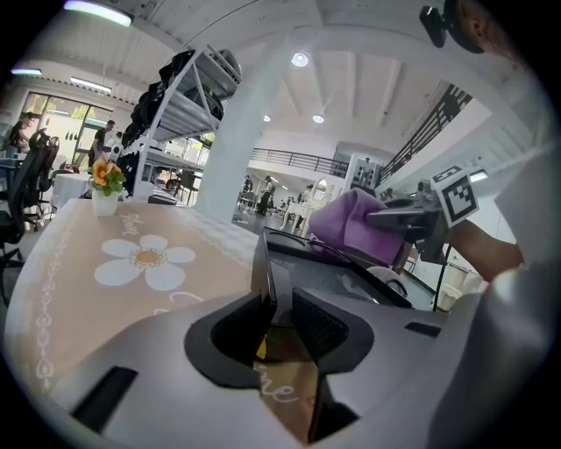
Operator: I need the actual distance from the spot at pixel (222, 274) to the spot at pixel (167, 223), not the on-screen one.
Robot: Roughly 0.27 m.
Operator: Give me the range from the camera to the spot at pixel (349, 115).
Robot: 3.69 m, roughly.
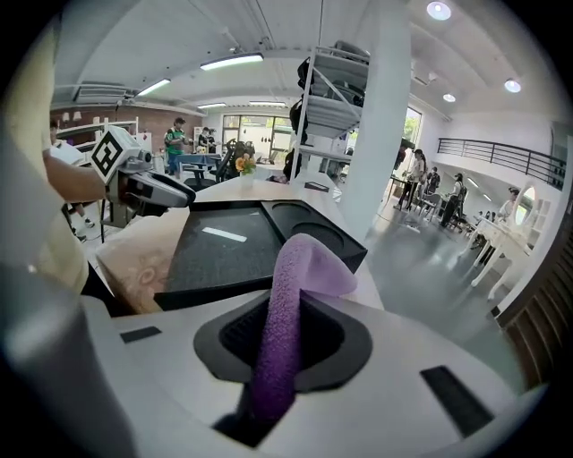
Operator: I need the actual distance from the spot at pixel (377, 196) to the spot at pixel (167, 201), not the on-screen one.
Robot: Roughly 1.09 m.
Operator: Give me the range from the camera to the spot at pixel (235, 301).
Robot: 0.08 m, roughly.
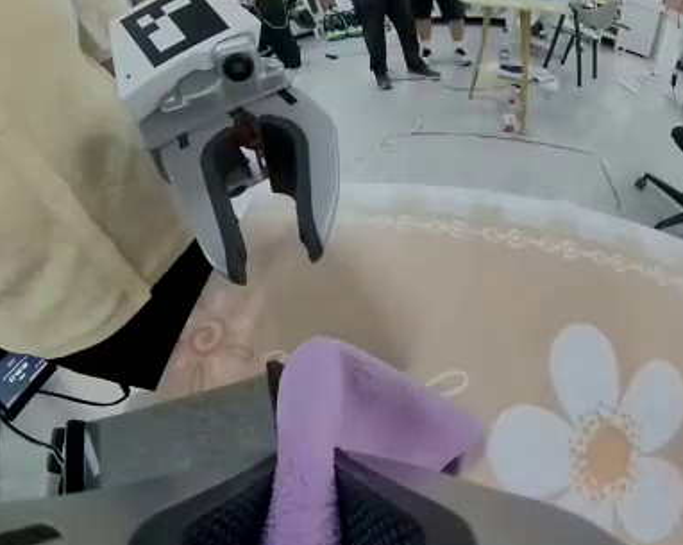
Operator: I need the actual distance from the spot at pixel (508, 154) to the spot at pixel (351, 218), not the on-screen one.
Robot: Roughly 1.60 m.
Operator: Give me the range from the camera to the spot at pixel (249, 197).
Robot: 0.34 m, roughly.
